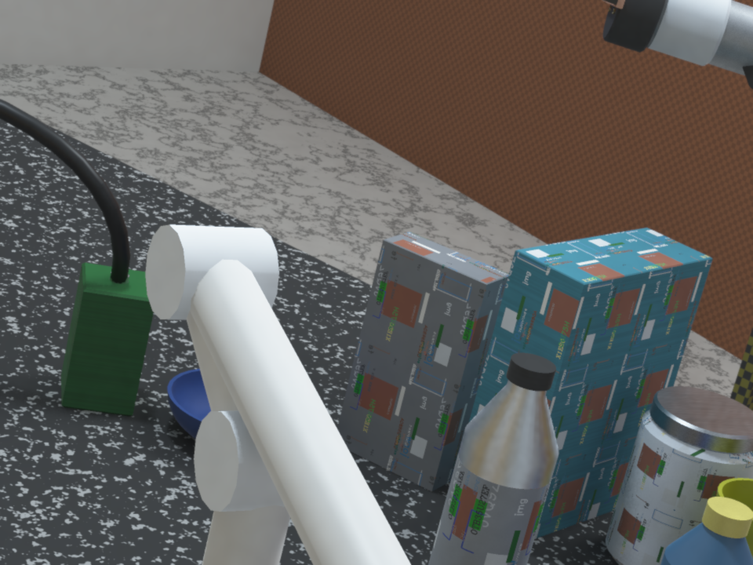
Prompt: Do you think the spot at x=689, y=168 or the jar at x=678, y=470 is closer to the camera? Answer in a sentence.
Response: For the spot at x=689, y=168 versus the jar at x=678, y=470, closer to the camera is the jar at x=678, y=470.

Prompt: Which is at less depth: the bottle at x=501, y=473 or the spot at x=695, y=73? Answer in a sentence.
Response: Between the bottle at x=501, y=473 and the spot at x=695, y=73, the lens is nearest to the bottle at x=501, y=473.

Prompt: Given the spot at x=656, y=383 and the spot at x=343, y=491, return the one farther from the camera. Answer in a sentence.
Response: Seen from the camera, of the spot at x=656, y=383 and the spot at x=343, y=491 the further one is the spot at x=656, y=383.

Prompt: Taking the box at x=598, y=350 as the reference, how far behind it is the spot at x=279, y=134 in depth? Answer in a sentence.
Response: The extra depth of the spot at x=279, y=134 over the box at x=598, y=350 is 12.0 feet.

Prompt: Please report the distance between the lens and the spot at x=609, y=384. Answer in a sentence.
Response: The estimated depth of the spot at x=609, y=384 from the camera is 4.7 feet.

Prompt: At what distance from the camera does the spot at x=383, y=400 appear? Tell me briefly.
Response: The depth of the spot at x=383, y=400 is 4.8 feet.

